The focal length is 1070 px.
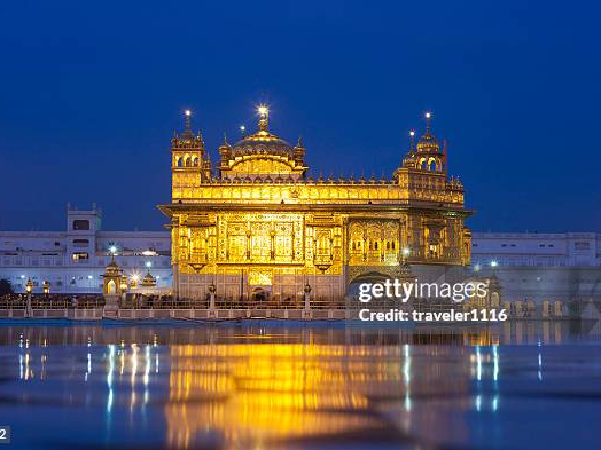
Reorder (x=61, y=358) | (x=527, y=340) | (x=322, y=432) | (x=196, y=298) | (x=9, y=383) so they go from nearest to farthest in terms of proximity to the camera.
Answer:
(x=322, y=432) → (x=9, y=383) → (x=61, y=358) → (x=527, y=340) → (x=196, y=298)

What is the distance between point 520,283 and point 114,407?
49367 mm

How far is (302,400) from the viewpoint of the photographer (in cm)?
1524

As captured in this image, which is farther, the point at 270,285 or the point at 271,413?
the point at 270,285

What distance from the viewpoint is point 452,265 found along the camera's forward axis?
5643 centimetres

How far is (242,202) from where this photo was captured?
54676 mm

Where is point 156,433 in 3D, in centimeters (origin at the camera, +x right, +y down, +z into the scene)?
(-166, 241, 1229)

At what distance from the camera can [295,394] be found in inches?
627

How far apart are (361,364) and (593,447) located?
404 inches

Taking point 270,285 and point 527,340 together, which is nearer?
point 527,340

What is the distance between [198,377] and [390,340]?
13.8m

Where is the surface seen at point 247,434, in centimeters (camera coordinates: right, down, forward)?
(-61, 240, 1219)

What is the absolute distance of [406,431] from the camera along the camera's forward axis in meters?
12.5

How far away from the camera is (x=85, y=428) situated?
498 inches

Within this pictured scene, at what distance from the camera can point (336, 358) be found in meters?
23.3

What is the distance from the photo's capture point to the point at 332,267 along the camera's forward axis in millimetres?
54755

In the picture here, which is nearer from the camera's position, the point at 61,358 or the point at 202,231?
the point at 61,358

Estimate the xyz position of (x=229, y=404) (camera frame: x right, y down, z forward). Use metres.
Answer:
(-0.97, 2.49, 14.74)

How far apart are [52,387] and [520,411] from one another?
23.9 ft

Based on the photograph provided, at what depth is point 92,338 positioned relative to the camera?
32.7 m

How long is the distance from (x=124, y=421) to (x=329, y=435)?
2675 millimetres

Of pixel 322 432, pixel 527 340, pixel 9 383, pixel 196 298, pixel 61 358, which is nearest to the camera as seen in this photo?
pixel 322 432

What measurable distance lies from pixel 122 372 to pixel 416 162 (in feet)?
130
